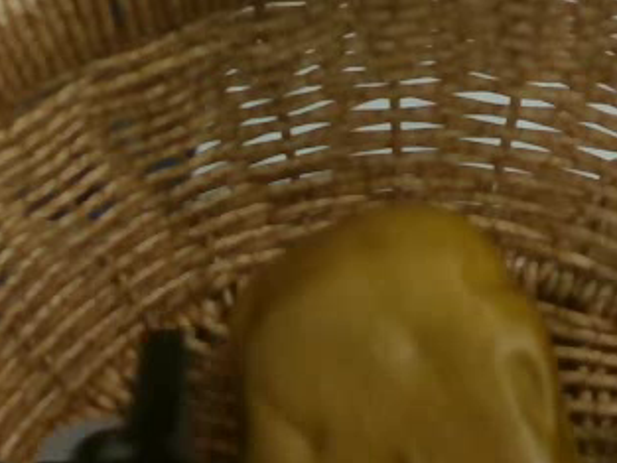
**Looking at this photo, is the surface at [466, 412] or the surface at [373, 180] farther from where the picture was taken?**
The surface at [373, 180]

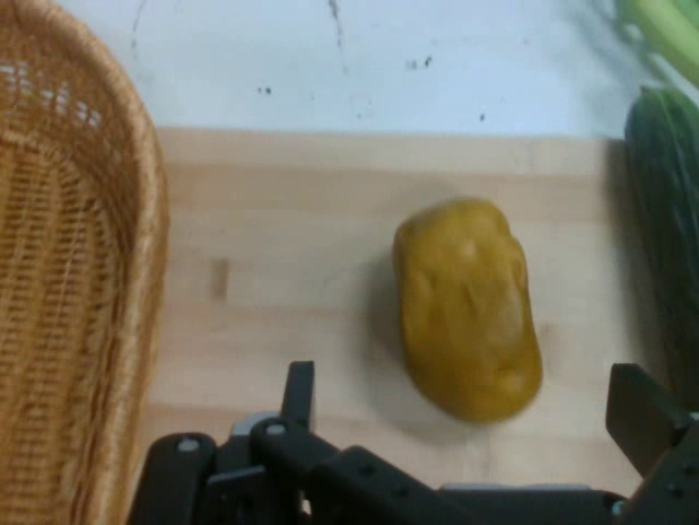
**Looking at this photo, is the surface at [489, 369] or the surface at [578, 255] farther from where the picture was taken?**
The surface at [578, 255]

